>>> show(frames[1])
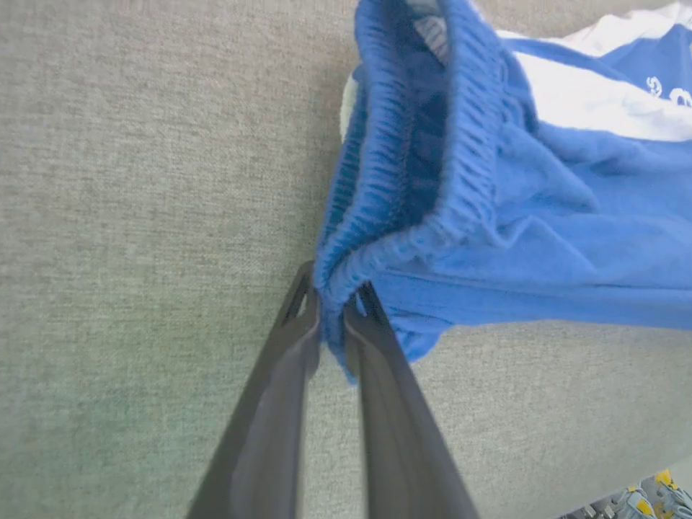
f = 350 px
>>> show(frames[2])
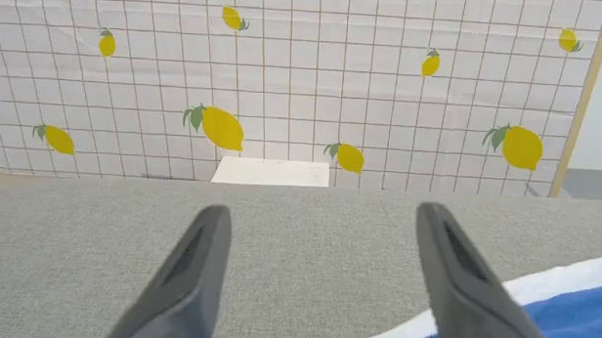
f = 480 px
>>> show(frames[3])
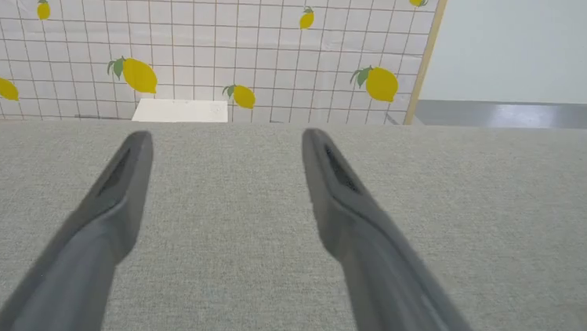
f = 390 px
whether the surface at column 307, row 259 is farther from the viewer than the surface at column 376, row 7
Nope.
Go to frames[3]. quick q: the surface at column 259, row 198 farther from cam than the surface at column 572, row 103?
Nope.
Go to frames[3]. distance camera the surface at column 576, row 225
Around 349 mm.
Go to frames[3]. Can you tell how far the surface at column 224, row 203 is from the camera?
That's 309 mm.
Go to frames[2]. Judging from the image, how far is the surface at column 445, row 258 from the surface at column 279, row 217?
About 311 mm apart.
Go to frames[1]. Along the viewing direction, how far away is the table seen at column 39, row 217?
The depth is 91 mm.
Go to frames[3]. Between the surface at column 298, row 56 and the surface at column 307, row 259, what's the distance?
Around 700 mm, point to point.
